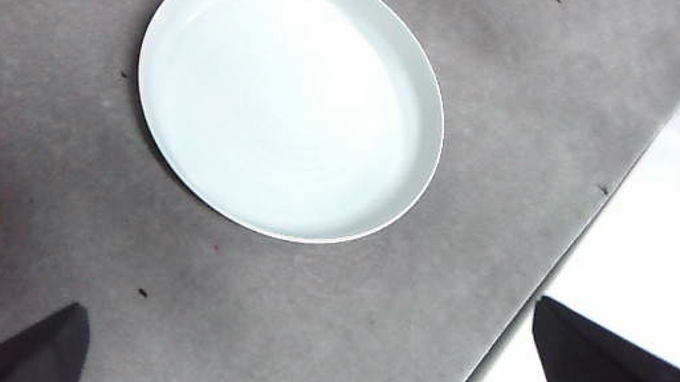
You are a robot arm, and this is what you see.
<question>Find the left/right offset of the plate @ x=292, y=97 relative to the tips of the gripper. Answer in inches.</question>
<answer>0.6 left</answer>
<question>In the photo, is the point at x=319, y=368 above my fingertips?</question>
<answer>no</answer>
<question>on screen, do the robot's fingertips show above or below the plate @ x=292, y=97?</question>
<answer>below</answer>
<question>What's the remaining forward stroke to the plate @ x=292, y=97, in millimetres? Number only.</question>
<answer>256</answer>
